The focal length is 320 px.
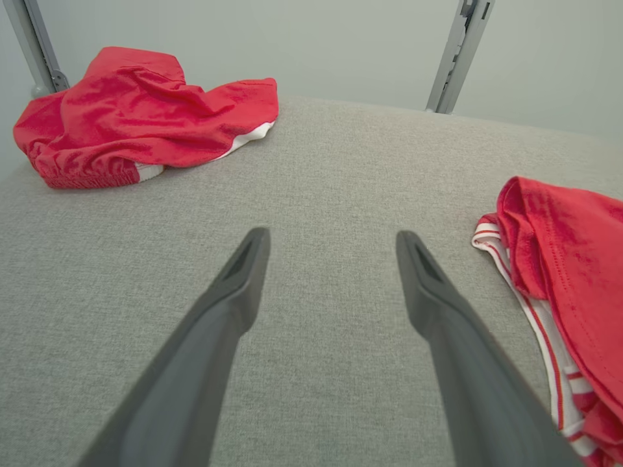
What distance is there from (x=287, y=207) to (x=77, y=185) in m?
0.176

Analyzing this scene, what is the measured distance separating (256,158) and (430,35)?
0.657m

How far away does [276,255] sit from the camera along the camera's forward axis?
237mm

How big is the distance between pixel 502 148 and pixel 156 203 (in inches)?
15.74

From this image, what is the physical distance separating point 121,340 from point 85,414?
4.0 centimetres

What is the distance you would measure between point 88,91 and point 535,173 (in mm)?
470

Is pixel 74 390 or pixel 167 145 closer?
pixel 74 390

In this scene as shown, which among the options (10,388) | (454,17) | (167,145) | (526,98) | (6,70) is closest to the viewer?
(10,388)

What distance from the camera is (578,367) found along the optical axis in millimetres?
188

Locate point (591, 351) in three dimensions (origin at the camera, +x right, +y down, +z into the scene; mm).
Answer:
(176, 75, 190)

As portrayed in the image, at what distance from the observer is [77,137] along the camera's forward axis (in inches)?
10.57

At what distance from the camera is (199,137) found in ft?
0.972

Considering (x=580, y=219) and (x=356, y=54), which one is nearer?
(x=580, y=219)

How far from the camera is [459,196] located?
0.991ft

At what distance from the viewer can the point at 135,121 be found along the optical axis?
0.292 m

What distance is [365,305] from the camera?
218 millimetres

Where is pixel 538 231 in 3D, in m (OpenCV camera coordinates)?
(0.173, -0.002, 0.233)

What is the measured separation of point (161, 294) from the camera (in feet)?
0.694

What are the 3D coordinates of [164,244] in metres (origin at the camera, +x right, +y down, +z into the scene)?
(-0.109, 0.008, 0.238)

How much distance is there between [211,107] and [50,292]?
0.260 meters

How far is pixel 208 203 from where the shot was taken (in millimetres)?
269

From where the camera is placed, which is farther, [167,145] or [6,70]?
[6,70]

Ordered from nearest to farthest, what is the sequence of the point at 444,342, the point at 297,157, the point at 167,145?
the point at 444,342 → the point at 167,145 → the point at 297,157
